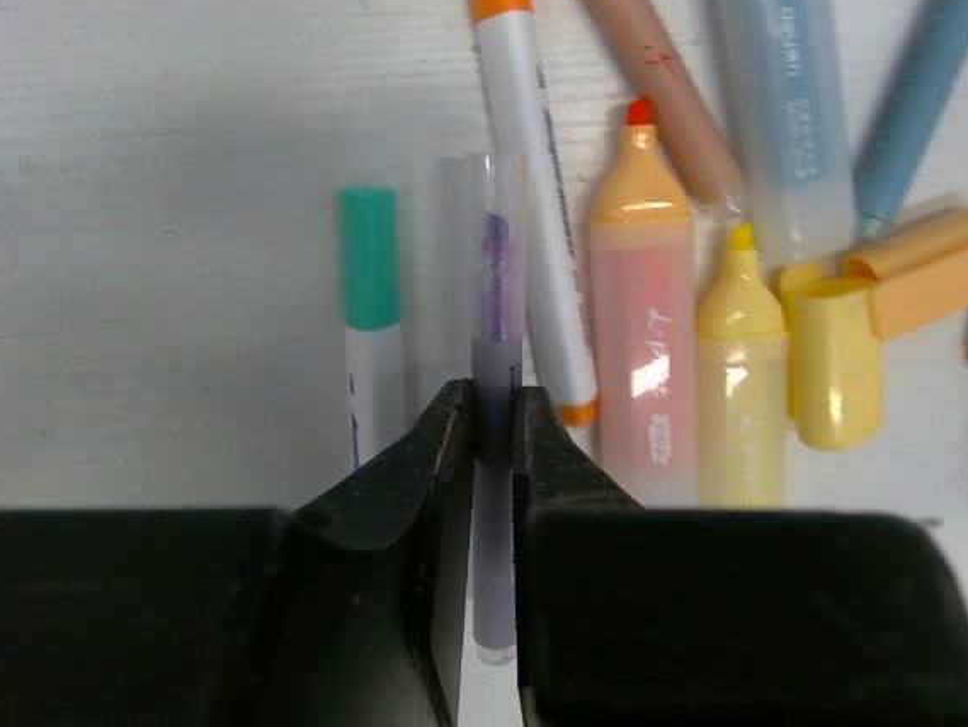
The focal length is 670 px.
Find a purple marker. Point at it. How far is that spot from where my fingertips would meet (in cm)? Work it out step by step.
Where the fingertips would meet: at (499, 400), depth ~ 14.9 cm
Purple marker: at (499, 327), depth ~ 14.3 cm
Ahead = object depth - fingertip depth = 14.3 - 14.9 = -0.6 cm
Right of the fingertips ~ 0.0 cm
Down from the fingertips ~ -1.6 cm
Distance = sqrt(ahead**2 + right**2 + down**2) = sqrt((-0.6)**2 + 0.0**2 + (-1.6)**2) = 1.7 cm
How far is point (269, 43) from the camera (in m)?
0.137
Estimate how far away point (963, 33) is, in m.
0.153
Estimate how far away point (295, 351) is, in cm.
15.3
